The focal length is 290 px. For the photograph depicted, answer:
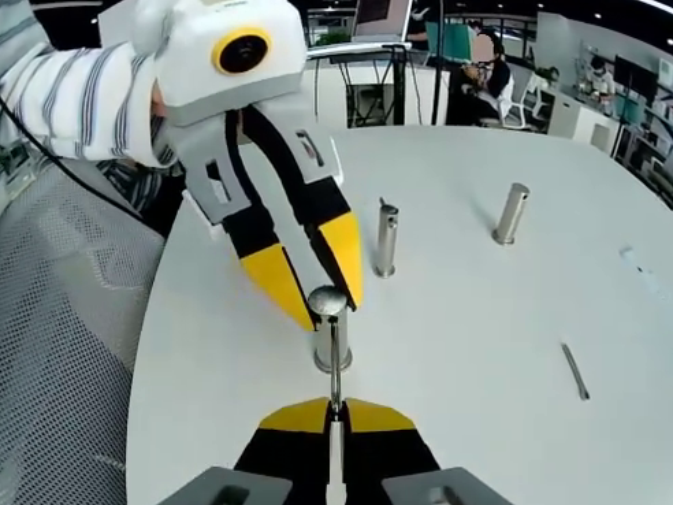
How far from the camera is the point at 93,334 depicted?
0.180m

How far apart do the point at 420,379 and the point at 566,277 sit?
0.672 ft

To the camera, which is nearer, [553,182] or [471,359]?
[471,359]

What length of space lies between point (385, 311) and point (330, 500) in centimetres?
14.1

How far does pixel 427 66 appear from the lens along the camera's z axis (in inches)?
67.30

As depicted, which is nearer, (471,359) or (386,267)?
(471,359)

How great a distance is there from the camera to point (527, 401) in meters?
0.148

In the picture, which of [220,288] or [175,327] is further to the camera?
[220,288]

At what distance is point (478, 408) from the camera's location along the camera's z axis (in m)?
0.151

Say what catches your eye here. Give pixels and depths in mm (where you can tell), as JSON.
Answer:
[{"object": "upright metal pin", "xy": [330, 325], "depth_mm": 146}, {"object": "spare cotter pin", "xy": [573, 370]}, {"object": "thin cotter pin", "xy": [334, 372]}]

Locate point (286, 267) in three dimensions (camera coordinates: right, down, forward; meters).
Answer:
(-0.023, 0.007, 0.135)

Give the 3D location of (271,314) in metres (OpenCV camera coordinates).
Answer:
(-0.050, 0.048, 0.217)

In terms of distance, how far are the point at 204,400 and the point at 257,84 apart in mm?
195

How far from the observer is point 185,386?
168 mm

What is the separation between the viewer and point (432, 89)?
1.696 m

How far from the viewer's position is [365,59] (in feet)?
1.989

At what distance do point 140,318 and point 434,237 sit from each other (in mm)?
308

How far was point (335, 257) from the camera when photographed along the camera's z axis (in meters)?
0.143
